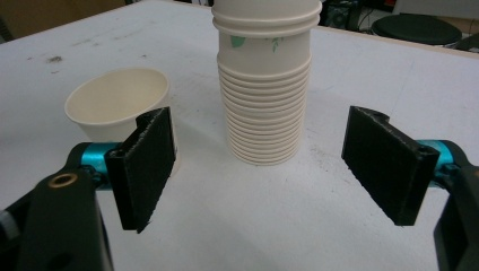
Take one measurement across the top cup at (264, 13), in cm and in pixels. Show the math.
True span ≈ 6.6 cm
Edge pixels: (214, 13), (318, 13)
Apparent span = 318 - 214 = 104 px
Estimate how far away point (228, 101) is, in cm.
19.2
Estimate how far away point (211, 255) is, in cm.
16.4
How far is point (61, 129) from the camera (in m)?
0.274
